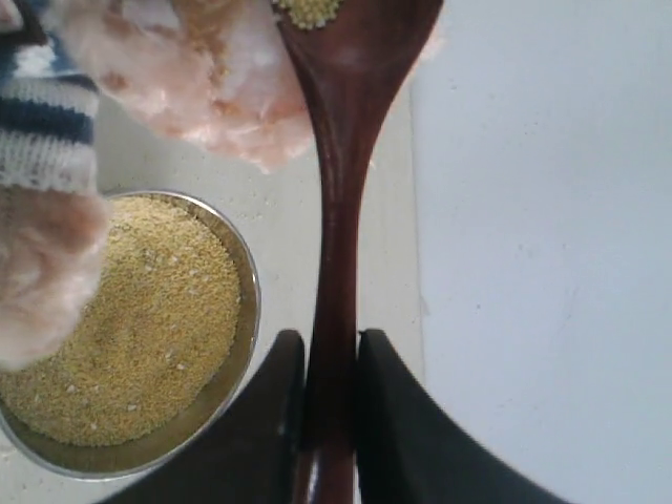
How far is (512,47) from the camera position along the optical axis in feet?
1.433

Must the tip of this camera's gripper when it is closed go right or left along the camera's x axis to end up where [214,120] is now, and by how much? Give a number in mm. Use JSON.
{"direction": "left", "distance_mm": 32}

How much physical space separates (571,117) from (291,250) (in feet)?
0.813

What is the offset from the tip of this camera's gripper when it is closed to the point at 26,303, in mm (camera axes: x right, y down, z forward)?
(-72, -14, 3)

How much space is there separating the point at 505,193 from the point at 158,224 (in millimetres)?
315

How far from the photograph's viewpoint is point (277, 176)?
391mm

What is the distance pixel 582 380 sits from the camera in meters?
0.455

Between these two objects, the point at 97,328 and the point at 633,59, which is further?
the point at 633,59

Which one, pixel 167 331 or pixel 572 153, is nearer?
pixel 167 331

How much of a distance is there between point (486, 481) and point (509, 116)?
428mm

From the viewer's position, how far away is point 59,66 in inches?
4.63

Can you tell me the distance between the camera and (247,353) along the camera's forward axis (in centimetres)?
30.0

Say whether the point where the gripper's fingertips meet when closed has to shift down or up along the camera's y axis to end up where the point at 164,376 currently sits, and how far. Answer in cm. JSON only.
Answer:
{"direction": "down", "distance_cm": 4.9}

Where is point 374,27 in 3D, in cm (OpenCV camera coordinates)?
(0.9, -4.3, 10.9)

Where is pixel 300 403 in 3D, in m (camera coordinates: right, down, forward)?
(-0.006, 0.032, 0.097)

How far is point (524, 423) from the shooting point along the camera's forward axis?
19.77 inches

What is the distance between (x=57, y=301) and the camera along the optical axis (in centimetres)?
13.1

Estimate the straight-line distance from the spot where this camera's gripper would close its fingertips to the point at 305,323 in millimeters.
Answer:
311

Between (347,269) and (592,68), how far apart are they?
37.8 centimetres

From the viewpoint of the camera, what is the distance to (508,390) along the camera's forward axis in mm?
506

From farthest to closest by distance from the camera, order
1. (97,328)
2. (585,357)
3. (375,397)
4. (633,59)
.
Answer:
1. (585,357)
2. (633,59)
3. (97,328)
4. (375,397)

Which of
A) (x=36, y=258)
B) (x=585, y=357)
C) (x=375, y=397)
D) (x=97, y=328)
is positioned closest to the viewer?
(x=375, y=397)

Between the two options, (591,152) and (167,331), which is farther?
(591,152)

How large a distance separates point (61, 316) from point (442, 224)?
1.396 feet

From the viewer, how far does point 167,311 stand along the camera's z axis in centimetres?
28.6

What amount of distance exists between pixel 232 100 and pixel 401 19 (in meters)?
0.049

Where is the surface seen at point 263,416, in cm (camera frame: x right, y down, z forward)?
(-1.1, 2.9, 8.1)
